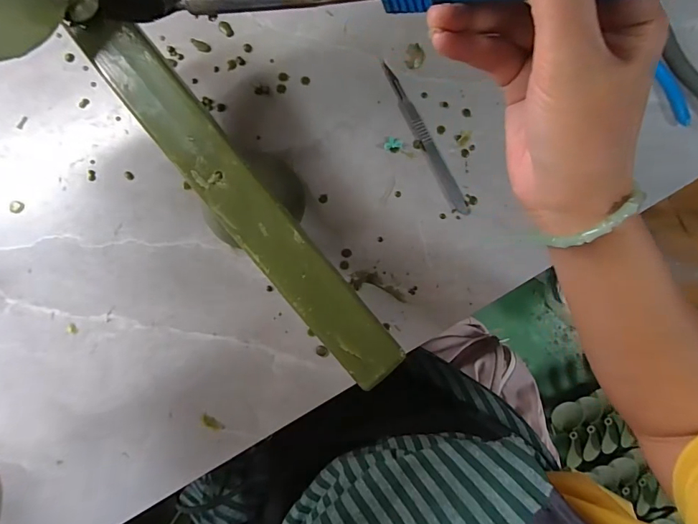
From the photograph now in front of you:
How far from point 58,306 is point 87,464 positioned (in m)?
0.124

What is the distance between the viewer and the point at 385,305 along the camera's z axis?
0.340 m

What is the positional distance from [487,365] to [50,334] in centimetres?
40.6

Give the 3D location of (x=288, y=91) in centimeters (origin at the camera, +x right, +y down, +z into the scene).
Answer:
(-4.9, -14.2, 34.7)

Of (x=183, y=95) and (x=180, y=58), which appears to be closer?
(x=183, y=95)

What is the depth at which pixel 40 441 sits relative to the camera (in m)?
0.331

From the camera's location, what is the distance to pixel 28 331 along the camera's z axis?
33.6cm

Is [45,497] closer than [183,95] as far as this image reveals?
No

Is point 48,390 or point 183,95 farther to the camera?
point 48,390

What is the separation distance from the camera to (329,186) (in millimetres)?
343

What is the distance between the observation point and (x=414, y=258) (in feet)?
1.121

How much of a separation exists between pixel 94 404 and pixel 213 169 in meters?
0.218

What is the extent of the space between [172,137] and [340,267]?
153 millimetres

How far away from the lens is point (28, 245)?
339 mm

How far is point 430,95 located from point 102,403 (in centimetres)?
36.2

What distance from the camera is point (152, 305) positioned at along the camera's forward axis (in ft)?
1.110

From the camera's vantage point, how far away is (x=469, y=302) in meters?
0.340

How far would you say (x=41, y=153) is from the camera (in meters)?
0.342

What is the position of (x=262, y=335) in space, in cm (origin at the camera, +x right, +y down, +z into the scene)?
(-6.8, 5.9, 33.6)

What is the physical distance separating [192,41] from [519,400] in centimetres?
47.9

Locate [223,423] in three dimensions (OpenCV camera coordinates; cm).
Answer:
(-9.8, 12.9, 33.6)
